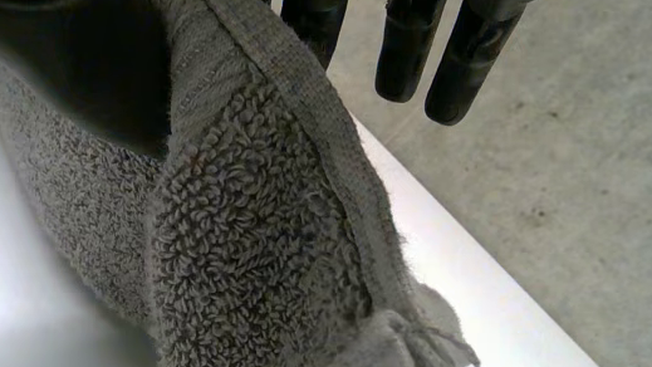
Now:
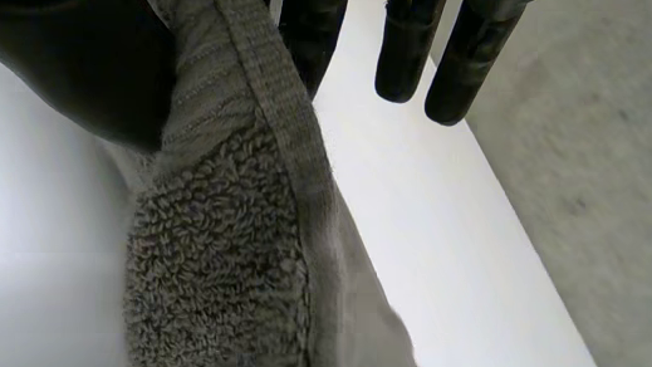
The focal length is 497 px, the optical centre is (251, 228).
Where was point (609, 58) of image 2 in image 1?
[521, 64]
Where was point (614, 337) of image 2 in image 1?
[627, 350]
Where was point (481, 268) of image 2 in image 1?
[472, 306]
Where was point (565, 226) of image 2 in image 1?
[534, 242]
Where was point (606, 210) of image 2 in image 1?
[569, 214]
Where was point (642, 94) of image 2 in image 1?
[565, 91]
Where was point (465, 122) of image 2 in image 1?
[395, 159]
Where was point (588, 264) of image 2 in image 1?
[571, 276]
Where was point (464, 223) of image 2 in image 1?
[435, 260]
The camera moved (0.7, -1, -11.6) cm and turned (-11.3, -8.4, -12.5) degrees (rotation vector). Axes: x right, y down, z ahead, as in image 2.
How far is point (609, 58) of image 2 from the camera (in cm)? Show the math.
Match in image 1: (521, 64)
Lens distortion: small
Corrected for the turn = (521, 64) rotated by (11.3, 8.4, 12.5) degrees = (701, 8)
Disparity in x = 701 − 609 = 92 px
Pixels from centre = 701 − 251 = 450 px
Depth = (focal length × move right − pixels from centre × move ahead) / disparity = (497 × 0.7 − 450 × (-11.6)) / 92 = (347.9 − (-5220)) / 92 = 5567.9 / 92 = 60.5 cm
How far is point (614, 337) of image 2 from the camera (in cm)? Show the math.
Match in image 1: (627, 350)
Lens distortion: small
Corrected for the turn = (627, 350) rotated by (11.3, 8.4, 12.5) degrees = (704, 351)
Disparity in x = 704 − 614 = 90 px
Pixels from centre = 704 − 251 = 453 px
Depth = (focal length × move right − pixels from centre × move ahead) / disparity = (497 × 0.7 − 453 × (-11.6)) / 90 = (347.9 − (-5254.8)) / 90 = 5602.7 / 90 = 62.3 cm
